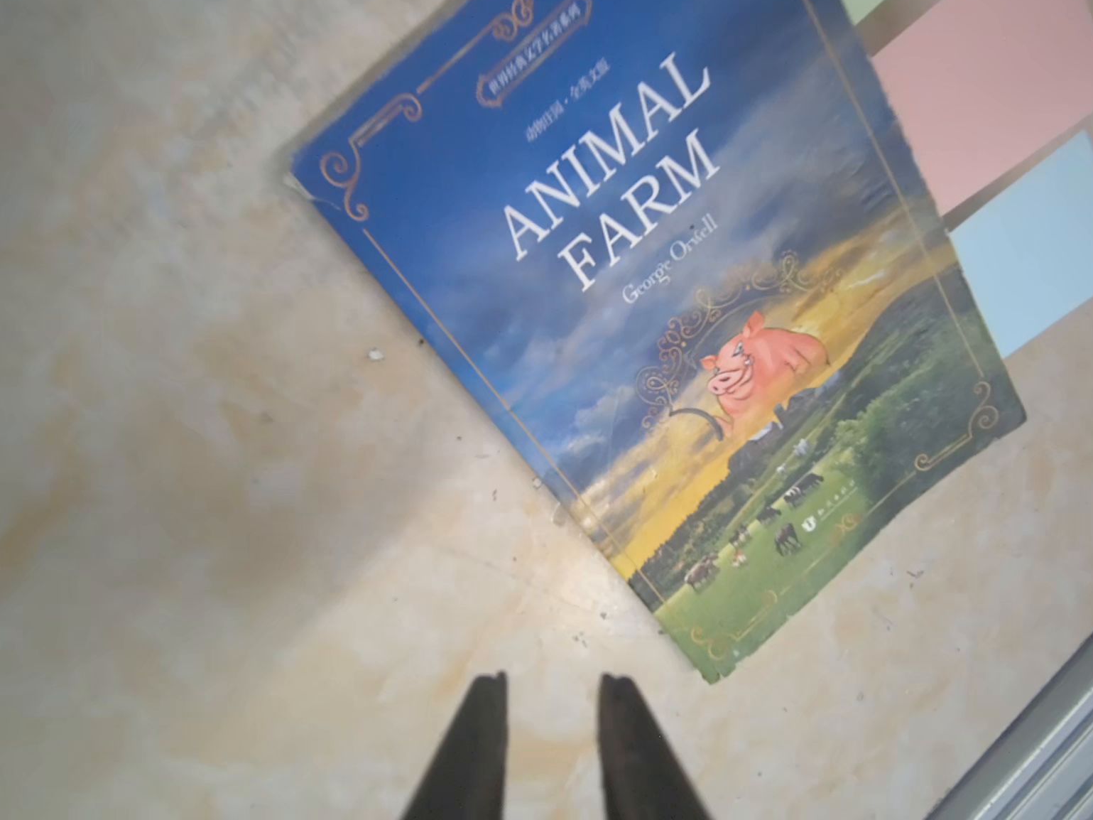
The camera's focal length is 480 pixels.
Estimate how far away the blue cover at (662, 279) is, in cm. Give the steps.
Physical size ≈ 15.3 cm
Opposite edges: (494, 419), (884, 97)
Size in the image = √((884 - 494)² + (419 - 97)²) = 506 px
Depth = focal length × physical size / size in the image = 480 × 15.3 / 506 = 14.5 cm
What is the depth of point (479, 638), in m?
0.161
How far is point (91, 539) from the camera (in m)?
0.136
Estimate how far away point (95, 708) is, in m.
0.143
